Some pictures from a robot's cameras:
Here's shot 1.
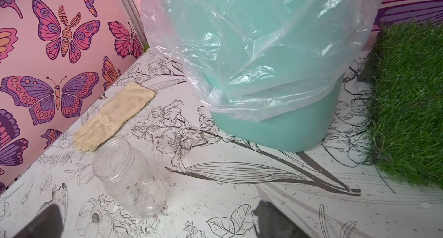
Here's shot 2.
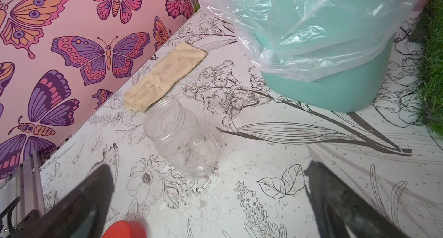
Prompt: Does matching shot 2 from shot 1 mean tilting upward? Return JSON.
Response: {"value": "no"}

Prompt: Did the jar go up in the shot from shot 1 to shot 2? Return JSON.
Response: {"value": "yes"}

